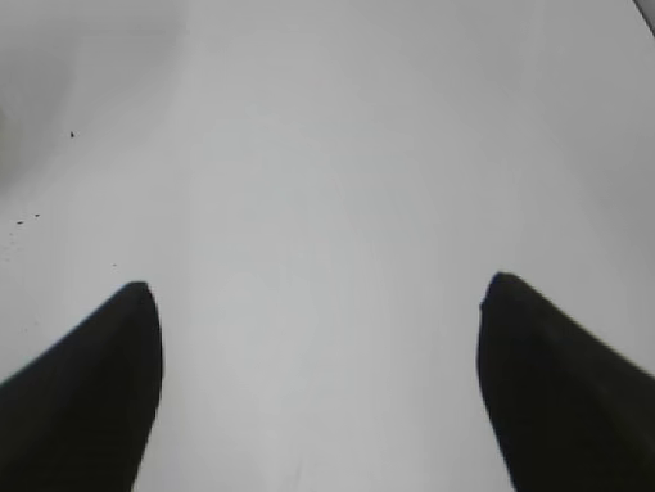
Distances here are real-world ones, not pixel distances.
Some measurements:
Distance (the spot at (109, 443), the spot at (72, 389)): 0.017 m
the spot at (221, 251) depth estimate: 0.376 m
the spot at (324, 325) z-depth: 0.346 m
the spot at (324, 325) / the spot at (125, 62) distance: 0.275 m
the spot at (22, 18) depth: 0.519 m
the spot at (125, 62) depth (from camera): 0.479 m
